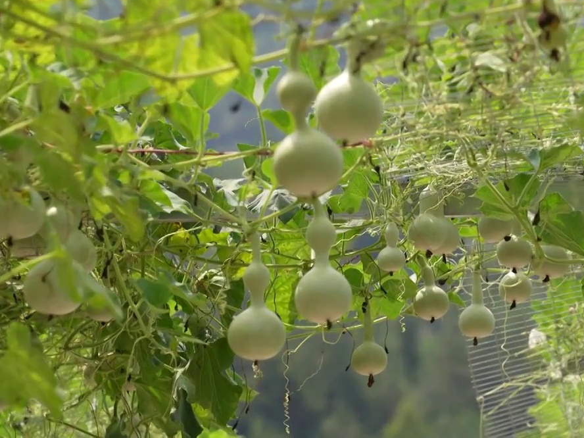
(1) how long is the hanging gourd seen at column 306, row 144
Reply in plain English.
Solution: The object referred to as the hanging gourd seen at column 306, row 144 is roughly 0.19 metres long.
